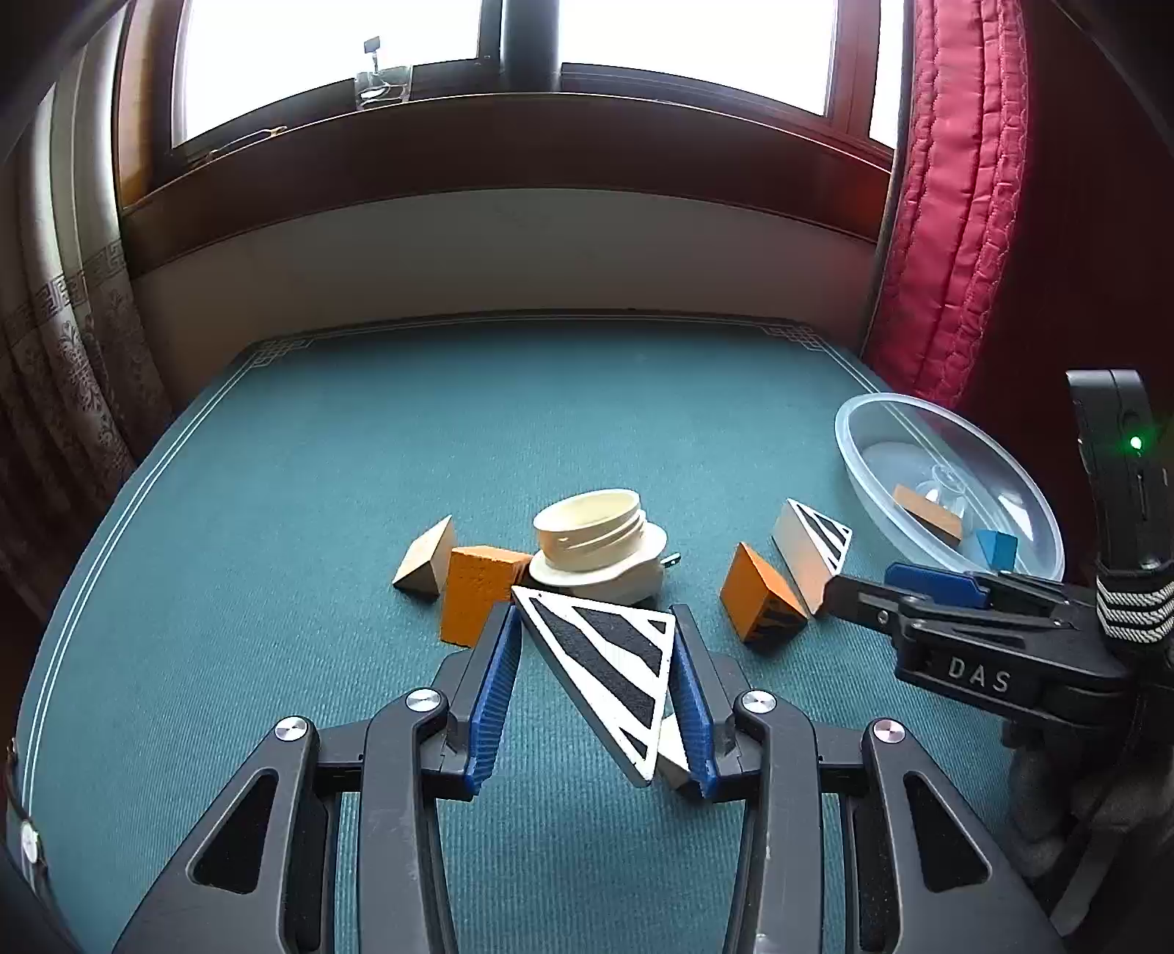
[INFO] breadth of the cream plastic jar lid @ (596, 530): 48 mm
